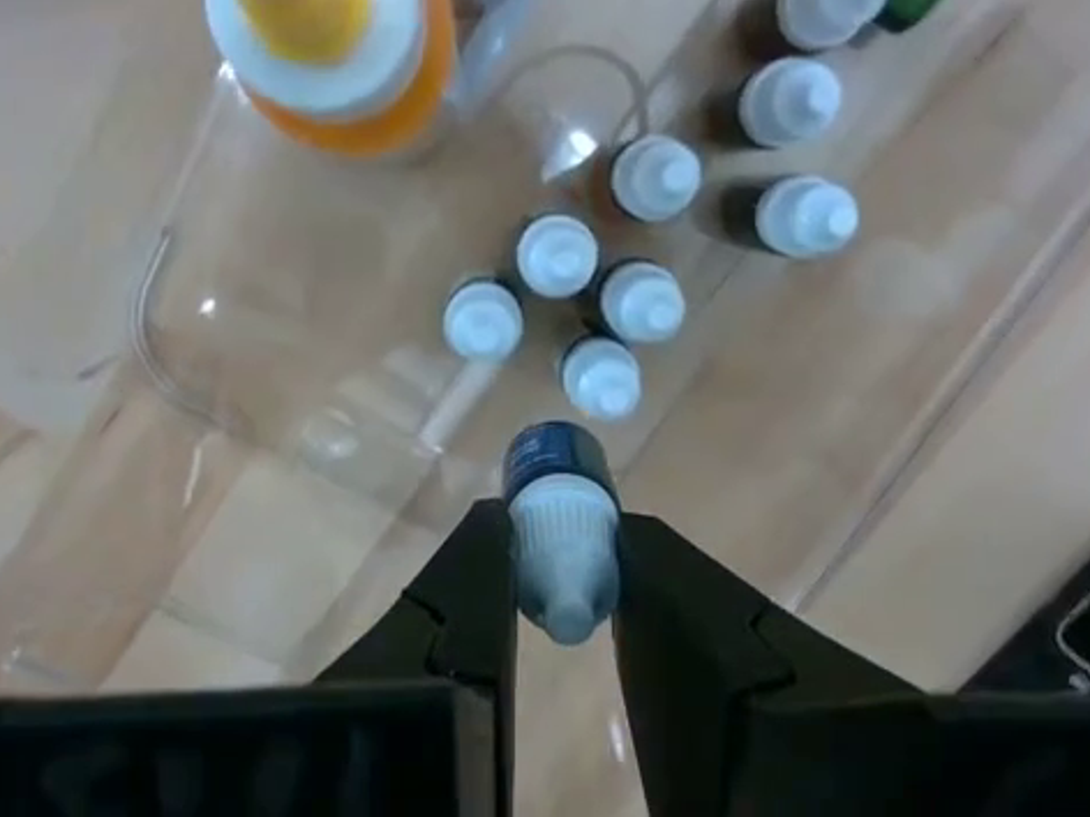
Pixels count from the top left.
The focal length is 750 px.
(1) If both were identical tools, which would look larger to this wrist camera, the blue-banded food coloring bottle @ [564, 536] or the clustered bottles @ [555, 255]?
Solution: the blue-banded food coloring bottle
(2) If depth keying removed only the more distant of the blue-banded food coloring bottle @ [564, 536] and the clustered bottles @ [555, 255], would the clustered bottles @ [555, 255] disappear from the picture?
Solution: yes
